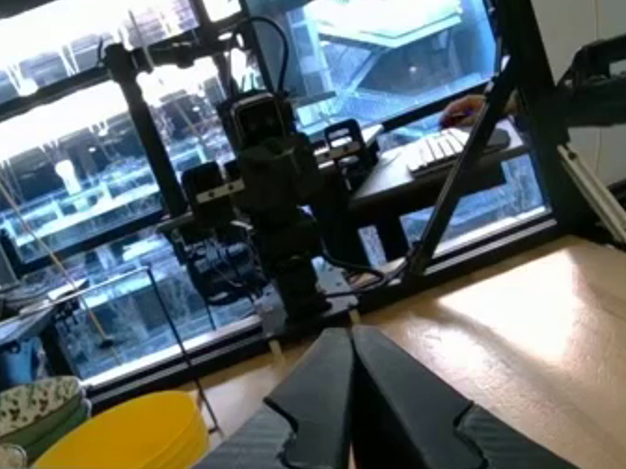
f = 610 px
Prompt: Does point (x=436, y=147) or point (x=32, y=56) sit farther from the camera? Tell me briefly.
Response: Of point (x=436, y=147) and point (x=32, y=56), the one farther from the camera is point (x=32, y=56).

Prompt: How far back from the lens is point (x=582, y=261)? Roughly is fine. Tell me briefly.
Response: Point (x=582, y=261) is at a depth of 2 ft.

Prompt: Depth estimate for point (x=354, y=8), please. Roughly is fine. Tell me briefly.
Response: Point (x=354, y=8) lies at roughly 11 ft from the camera.

Prompt: What is the true 3D distance from point (x=354, y=8) to point (x=582, y=261)? Roughly is fine. Tell me briefly.
Response: Taking depth into account, point (x=354, y=8) and point (x=582, y=261) are 9 ft apart.

Prompt: Point (x=23, y=118) and point (x=343, y=421): which of them is farther from the lens? Tell me briefly.
Response: Ranking point (x=23, y=118) and point (x=343, y=421) by depth, the farther comes out as point (x=23, y=118).

Prompt: What is the Euclidean distance between point (x=330, y=432) and point (x=32, y=56)? Roughly is fine. Tell me briefly.
Response: Point (x=32, y=56) lies at a distance from point (x=330, y=432) of about 11 ft.

